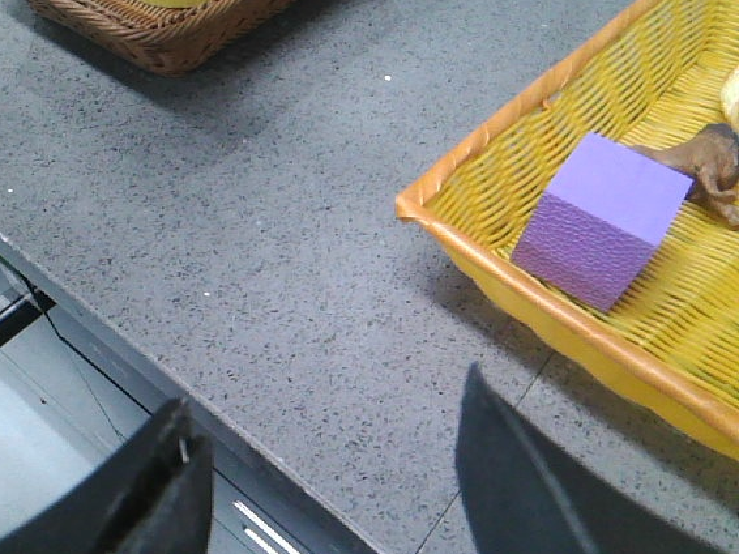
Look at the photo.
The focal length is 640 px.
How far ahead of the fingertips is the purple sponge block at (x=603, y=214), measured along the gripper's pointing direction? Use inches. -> 8.3 inches
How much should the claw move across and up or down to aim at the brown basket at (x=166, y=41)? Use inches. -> Left: 4.2 inches, up: 2.3 inches
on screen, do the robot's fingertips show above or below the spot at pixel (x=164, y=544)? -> Above
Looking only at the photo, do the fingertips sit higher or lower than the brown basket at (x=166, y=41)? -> Lower
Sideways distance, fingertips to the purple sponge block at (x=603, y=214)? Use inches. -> Right: 5.4 inches
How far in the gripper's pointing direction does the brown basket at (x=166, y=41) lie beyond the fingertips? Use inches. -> 14.4 inches
